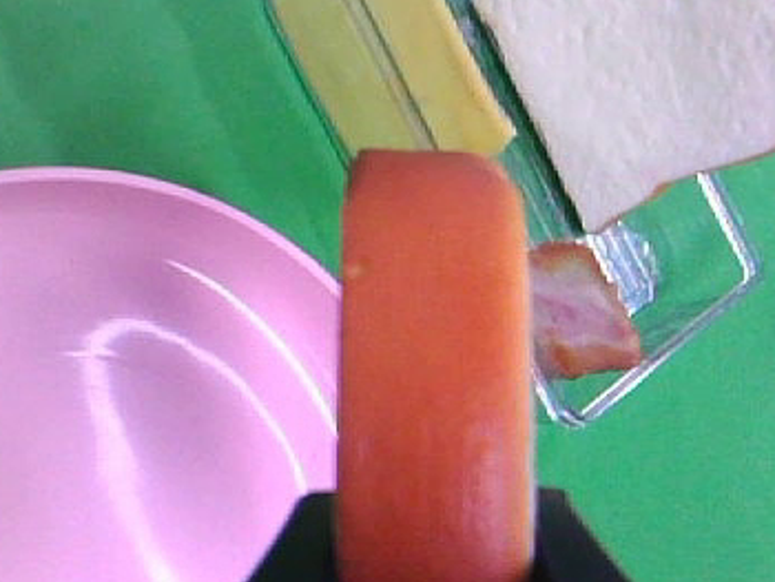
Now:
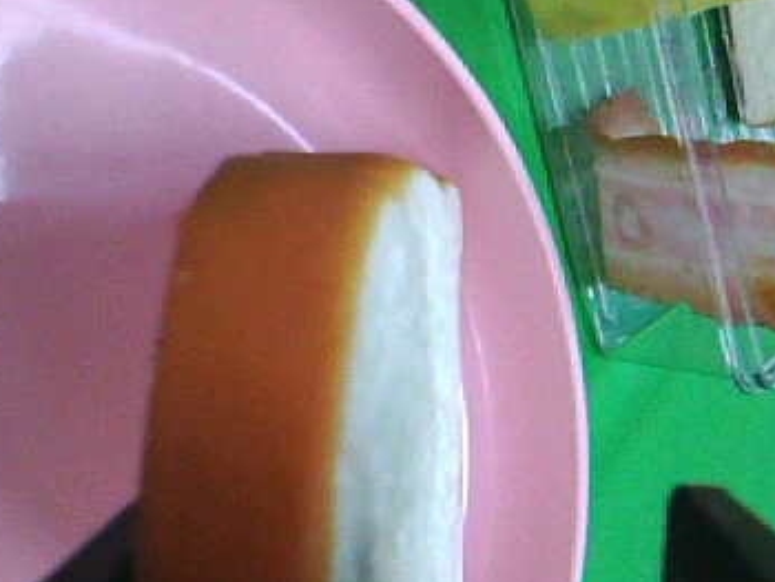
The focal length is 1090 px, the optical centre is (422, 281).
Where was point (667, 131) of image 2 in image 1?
hidden
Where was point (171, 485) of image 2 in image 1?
moved
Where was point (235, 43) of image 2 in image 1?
[140, 261]
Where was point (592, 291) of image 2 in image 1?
hidden
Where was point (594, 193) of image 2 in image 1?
hidden
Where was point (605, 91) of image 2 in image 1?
hidden
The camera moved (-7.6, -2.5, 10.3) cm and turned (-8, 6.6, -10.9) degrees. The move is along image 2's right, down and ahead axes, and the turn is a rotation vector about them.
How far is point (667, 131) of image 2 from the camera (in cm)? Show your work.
In image 1: hidden, so can't triangulate
Depth by eye: about 25.4 cm
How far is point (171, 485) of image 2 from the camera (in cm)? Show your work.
In image 1: it moved, so can't triangulate
Depth by eye: about 8.5 cm
